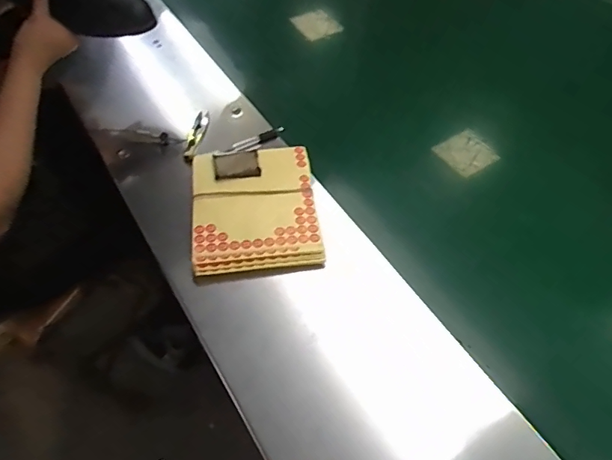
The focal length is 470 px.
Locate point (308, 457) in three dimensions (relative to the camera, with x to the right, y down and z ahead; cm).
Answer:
(0.2, 21.3, 43.8)

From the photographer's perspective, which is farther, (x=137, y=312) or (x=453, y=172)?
(x=137, y=312)

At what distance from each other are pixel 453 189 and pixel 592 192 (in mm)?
219

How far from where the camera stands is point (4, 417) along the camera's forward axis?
3.332ft

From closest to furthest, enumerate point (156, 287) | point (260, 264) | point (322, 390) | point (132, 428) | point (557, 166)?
point (322, 390) < point (260, 264) < point (557, 166) < point (156, 287) < point (132, 428)

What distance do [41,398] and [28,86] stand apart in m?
0.722

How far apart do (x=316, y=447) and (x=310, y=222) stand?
10.27 inches

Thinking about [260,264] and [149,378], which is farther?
[149,378]

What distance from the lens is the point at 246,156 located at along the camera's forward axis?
0.638 m

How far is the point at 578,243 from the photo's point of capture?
798 mm

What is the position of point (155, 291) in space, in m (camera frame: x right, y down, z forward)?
(-0.339, 0.139, 1.050)

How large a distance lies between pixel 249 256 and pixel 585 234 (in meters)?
0.585

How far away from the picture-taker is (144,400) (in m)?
1.130

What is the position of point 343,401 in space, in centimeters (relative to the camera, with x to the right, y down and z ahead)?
(3.9, 17.9, 48.5)

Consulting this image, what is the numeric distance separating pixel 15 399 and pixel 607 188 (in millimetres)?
1229

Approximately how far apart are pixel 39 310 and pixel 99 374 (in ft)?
1.044

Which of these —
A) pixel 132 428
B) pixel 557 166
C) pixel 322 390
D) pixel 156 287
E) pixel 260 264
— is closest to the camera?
pixel 322 390

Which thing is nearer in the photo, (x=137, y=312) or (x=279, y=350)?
(x=279, y=350)

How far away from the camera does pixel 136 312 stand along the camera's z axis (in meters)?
1.093

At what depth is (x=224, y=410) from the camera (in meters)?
1.209

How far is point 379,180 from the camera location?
846 millimetres

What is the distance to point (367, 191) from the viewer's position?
2.821 feet

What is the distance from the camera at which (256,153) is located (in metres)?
0.646
